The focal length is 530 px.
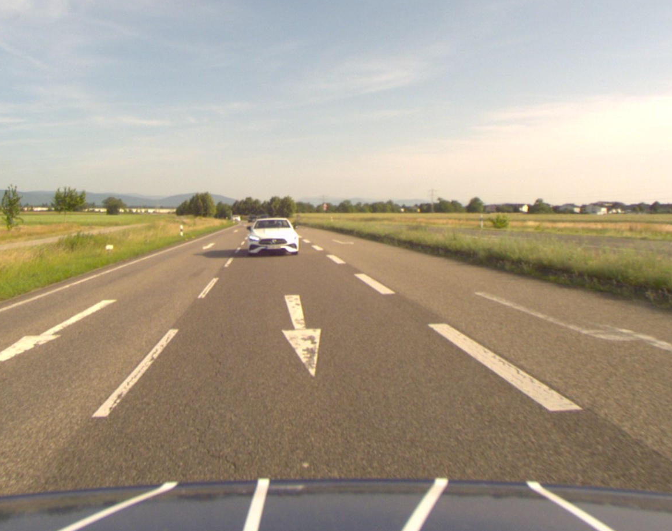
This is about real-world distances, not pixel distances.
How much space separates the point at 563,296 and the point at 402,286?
307cm

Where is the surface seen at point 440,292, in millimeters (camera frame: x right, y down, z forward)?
(1948, 496, 10755)

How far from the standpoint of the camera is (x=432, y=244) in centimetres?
1989

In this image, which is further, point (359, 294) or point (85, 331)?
point (359, 294)

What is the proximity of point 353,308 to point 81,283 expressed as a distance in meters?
8.10

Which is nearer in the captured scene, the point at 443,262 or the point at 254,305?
the point at 254,305

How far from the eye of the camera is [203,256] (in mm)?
20565

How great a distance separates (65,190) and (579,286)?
57.6 m

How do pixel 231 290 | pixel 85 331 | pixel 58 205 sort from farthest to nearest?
pixel 58 205 → pixel 231 290 → pixel 85 331

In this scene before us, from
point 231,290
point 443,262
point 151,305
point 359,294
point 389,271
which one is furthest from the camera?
point 443,262

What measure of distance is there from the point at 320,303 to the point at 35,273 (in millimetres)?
10923

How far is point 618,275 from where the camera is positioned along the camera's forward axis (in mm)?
10377

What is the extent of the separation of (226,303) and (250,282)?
2967mm

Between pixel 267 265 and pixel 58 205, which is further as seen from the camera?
pixel 58 205

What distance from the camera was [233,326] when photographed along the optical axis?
792 centimetres

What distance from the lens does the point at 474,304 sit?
9.49 m

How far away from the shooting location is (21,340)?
715 centimetres

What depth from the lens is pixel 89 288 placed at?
12.3 m

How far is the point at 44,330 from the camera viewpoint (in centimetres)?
777

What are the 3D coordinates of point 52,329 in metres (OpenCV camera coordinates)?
(-4.49, 1.02, 7.84)

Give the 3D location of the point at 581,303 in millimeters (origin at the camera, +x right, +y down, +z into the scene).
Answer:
(3993, 585, 9545)

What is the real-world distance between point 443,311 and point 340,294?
248 centimetres

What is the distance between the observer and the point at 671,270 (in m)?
9.87
